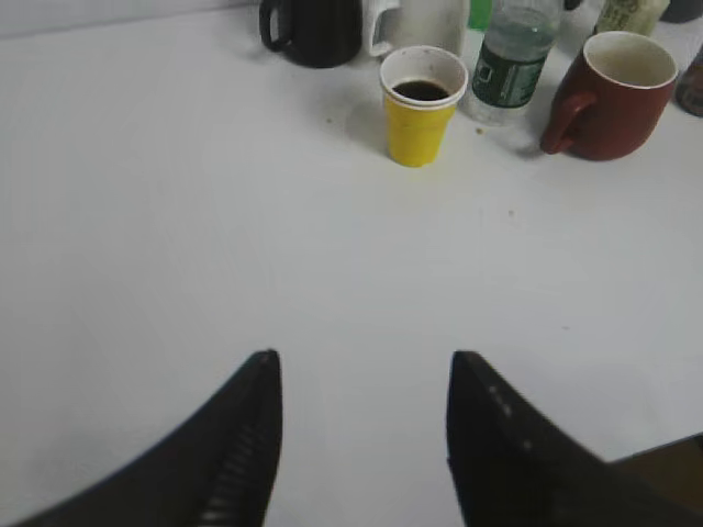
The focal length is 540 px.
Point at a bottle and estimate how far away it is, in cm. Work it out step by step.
Location: (521, 35)
Opposite edges: (481, 50), (542, 66)
Size in pixels = √((542 - 481)² + (66 - 50)²) = 63 px
Real size ≈ 5.4 cm
Distance from the camera = focal length · real size / size in pixels = 540 · 5.4 / 63 = 46.3 cm
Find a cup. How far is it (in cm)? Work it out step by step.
Location: (613, 93)
Opposite edges: (564, 78), (656, 124)
Size in pixels = √((656 - 564)² + (124 - 78)²) = 103 px
Real size ≈ 8.8 cm
Distance from the camera = focal length · real size / size in pixels = 540 · 8.8 / 103 = 46.1 cm
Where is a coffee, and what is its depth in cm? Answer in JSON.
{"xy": [421, 90], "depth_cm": 46.9}
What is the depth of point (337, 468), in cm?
33.8
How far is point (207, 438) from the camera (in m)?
0.089
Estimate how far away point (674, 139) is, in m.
0.515
